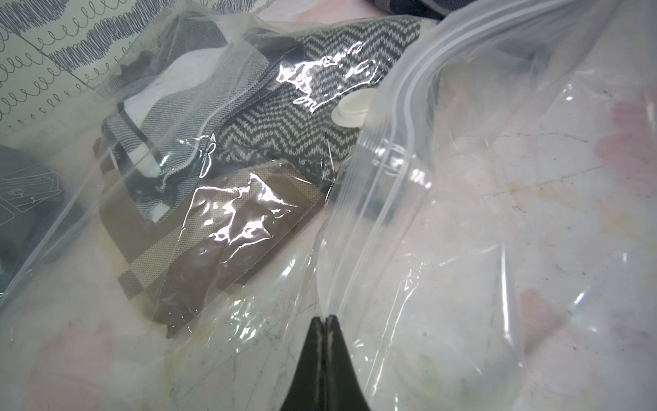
Input: Depth difference? the surface at (228, 26) vs. the surface at (256, 387). Roughly is fine. Use a full sentence.
Output: Measured from the camera, the surface at (228, 26) sits behind the surface at (256, 387) by 13 centimeters.
Input: What is the distance between the camera and the surface at (230, 272)? Roughly is fine. Use a full sentence.
Output: The distance from the camera to the surface at (230, 272) is 24 centimeters.
Input: Which of the surface at (228, 166) or the surface at (97, 187) is the shorter distance from the camera? Use a full sentence.
Output: Of the surface at (228, 166) and the surface at (97, 187), nearest the camera position is the surface at (228, 166).
Input: How do the surface at (94, 335) and the surface at (67, 72) compare, which is closer to the camera? Use a full sentence.
Output: The nearer to the camera, of the surface at (94, 335) and the surface at (67, 72), is the surface at (94, 335).
